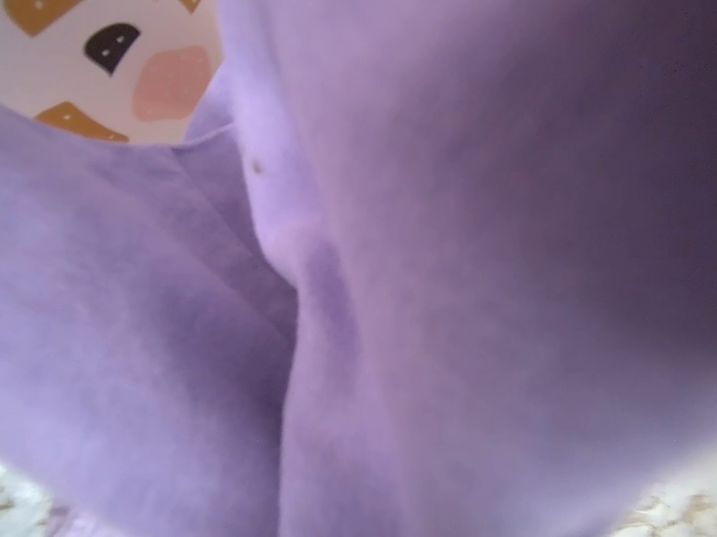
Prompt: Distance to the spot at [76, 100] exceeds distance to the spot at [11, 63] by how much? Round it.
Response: about 3 cm

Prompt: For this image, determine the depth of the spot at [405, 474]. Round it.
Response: about 7 cm

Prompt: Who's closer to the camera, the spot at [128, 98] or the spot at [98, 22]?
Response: the spot at [98, 22]

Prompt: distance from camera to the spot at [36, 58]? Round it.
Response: about 12 cm

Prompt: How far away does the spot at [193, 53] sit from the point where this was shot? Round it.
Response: about 19 cm

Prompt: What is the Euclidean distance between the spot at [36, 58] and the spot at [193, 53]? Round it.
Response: about 8 cm

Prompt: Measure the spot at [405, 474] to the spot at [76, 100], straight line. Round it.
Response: about 20 cm

